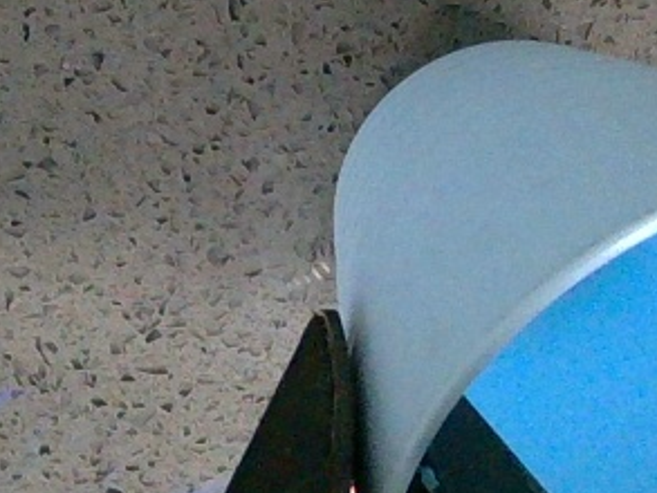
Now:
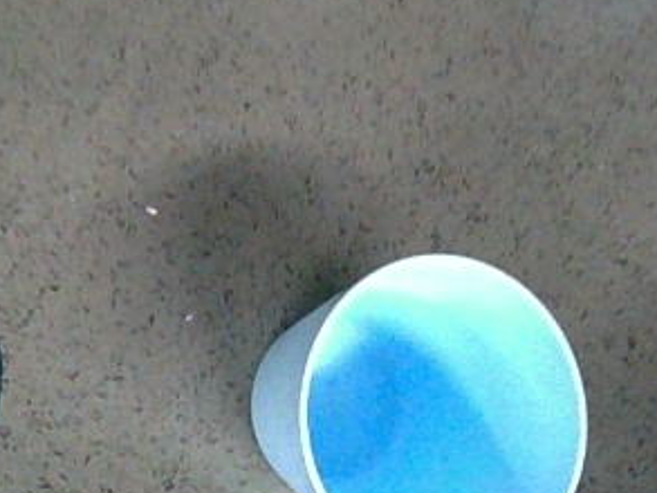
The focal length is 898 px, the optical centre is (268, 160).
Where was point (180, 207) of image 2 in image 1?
out of view
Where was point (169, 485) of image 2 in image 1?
[144, 333]
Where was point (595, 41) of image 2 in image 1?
out of view
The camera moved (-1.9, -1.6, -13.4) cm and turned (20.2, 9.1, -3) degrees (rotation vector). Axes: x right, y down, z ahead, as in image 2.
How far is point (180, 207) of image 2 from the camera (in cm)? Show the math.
In image 1: out of view, so can't triangulate
Depth ≈ 29.4 cm
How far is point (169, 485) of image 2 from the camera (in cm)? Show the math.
In image 1: (144, 333)
Lens distortion: small
Without the rotation = (144, 333) rotated by (-20.2, -9.1, 3) degrees = (-58, 705)
Parallax in x = -58 - 169 = -227 px
Pixels from centre = -58 - 268 = -326 px
Depth = (focal length × move right - pixels from centre × move ahead) / parallax = (898 × (-1.9) - (-326) × (-13.4)) / (-227) = (-1706.2 - 4368.4) / (-227) = -6074.6 / (-227) = 26.8 cm
